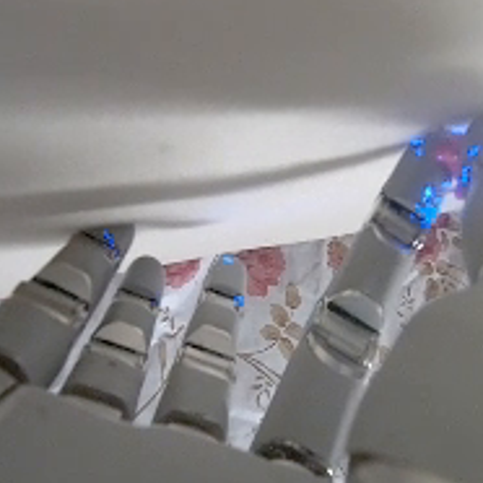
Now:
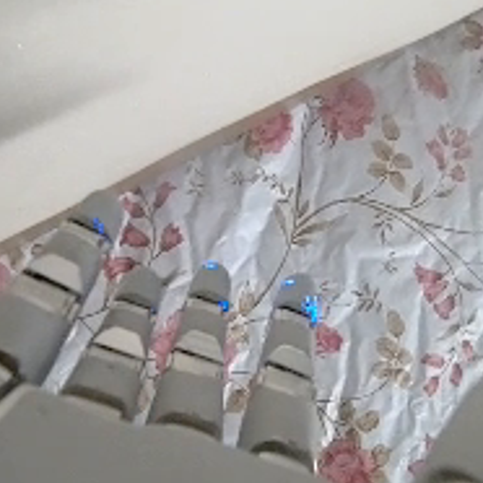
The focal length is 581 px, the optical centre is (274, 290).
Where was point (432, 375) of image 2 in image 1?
out of view
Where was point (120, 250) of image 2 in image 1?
out of view
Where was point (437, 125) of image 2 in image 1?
hidden
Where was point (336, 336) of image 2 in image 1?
out of view
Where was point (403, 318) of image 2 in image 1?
out of view
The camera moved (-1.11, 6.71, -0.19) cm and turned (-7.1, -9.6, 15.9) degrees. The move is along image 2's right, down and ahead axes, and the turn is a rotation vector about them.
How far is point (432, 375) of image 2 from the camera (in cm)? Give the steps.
Same point in image 1: out of view, so can't triangulate
Depth by eye ≈ 57.7 cm
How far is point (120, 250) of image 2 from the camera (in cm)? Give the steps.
Same point in image 1: out of view, so can't triangulate
Depth by eye ≈ 52.2 cm
